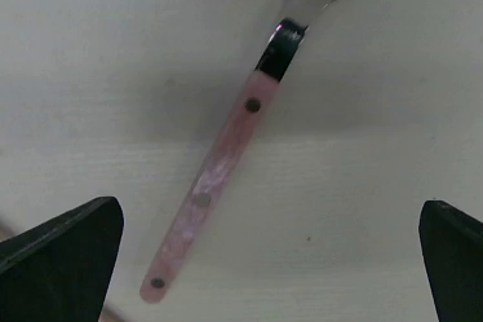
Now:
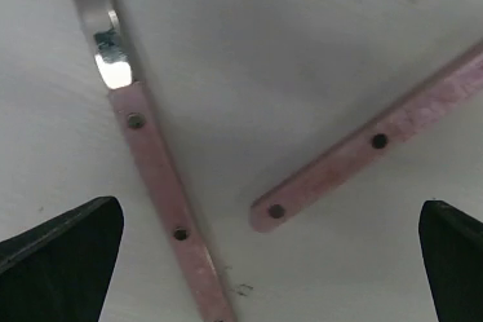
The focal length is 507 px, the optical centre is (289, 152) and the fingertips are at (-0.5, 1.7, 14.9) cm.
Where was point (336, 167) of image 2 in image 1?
[182, 233]
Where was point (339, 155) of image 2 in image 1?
[180, 224]
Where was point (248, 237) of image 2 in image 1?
[151, 309]
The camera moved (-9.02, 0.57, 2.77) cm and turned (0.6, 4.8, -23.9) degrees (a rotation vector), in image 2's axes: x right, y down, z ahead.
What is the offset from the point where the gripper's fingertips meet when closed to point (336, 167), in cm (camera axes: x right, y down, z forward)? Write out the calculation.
Match in image 1: (182, 233)
Lens distortion: small
Without the rotation = (182, 233) rotated by (-0.6, -4.8, 23.9) degrees = (112, 180)
Disparity in x = 112 - 336 = -224 px
Pixels from centre = 112 - 289 = -177 px
Depth = (focal length * move right - pixels from centre * move ahead) / disparity = (507 * (-9.02) - (-177) * 2.77) / (-224) = (-4573.14 - (-490.29)) / (-224) = -4082.85 / (-224) = 18.2 cm
Right of the camera = (x - centre x) * depth / focal length = (336 - 289) * 18.2 / 507 = 1.7 cm
Down from the camera = (y - centre y) * depth / focal length = (167 - 152) * 18.2 / 507 = 0.5 cm
From the fingertips = (right, down, depth) - fingertips = (1.7, 0.5, 18.2) - (-0.5, 1.7, 14.9) = (2.2, -1.2, 3.3) cm
Would the fingertips close on that exact spot? no
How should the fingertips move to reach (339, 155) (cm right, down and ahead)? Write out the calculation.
Match in image 1: (180, 224)
Lens distortion: small
Without the rotation = (180, 224) rotated by (-0.6, -4.8, 23.9) degrees = (114, 171)
Disparity in x = 114 - 339 = -225 px
Pixels from centre = 114 - 289 = -175 px
Depth = (focal length * move right - pixels from centre * move ahead) / disparity = (507 * (-9.02) - (-175) * 2.77) / (-225) = (-4573.14 - (-484.75)) / (-225) = -4088.39 / (-225) = 18.2 cm
Right of the camera = (x - centre x) * depth / focal length = (339 - 289) * 18.2 / 507 = 1.8 cm
Down from the camera = (y - centre y) * depth / focal length = (155 - 152) * 18.2 / 507 = 0.1 cm
From the fingertips = (right, down, depth) - fingertips = (1.8, 0.1, 18.2) - (-0.5, 1.7, 14.9) = (2.3, -1.6, 3.3) cm
Would the fingertips close on that exact spot? no
